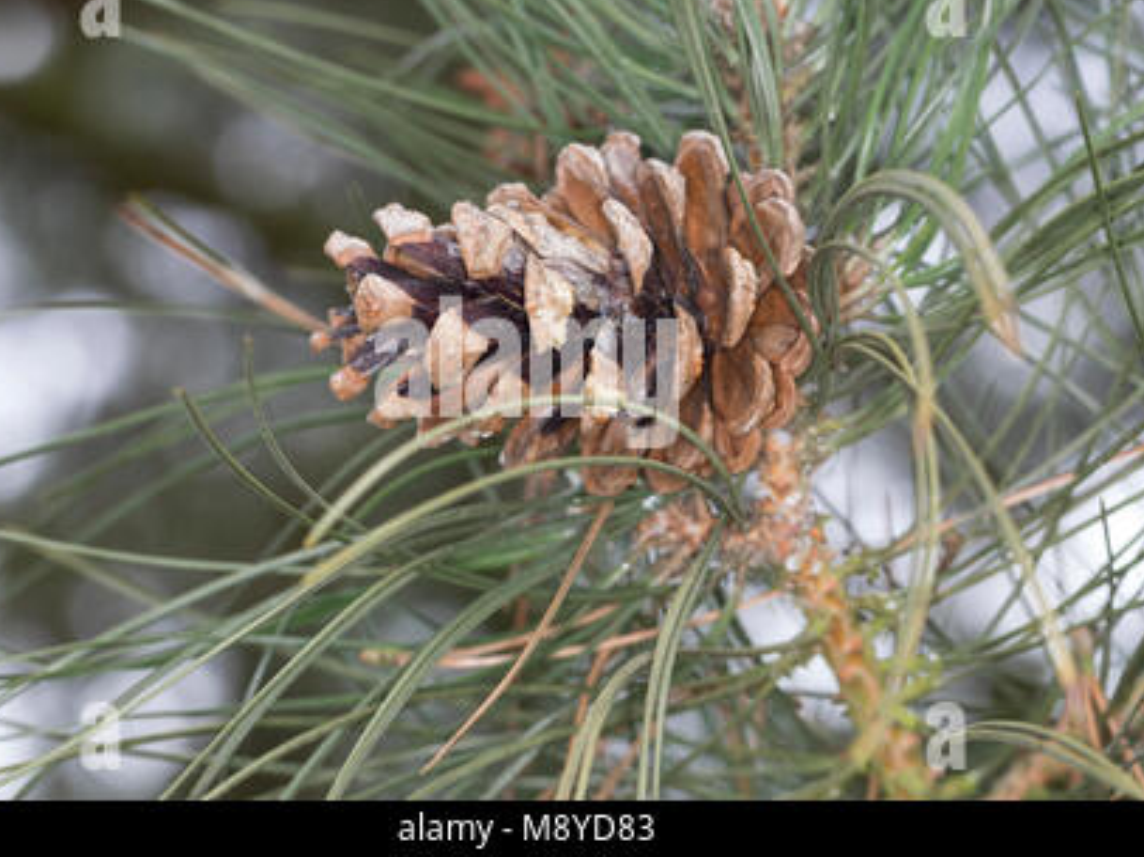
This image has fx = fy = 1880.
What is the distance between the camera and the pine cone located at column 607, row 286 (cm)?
25.9
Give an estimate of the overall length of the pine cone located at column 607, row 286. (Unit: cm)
6.7
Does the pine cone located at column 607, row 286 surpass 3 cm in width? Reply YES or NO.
YES
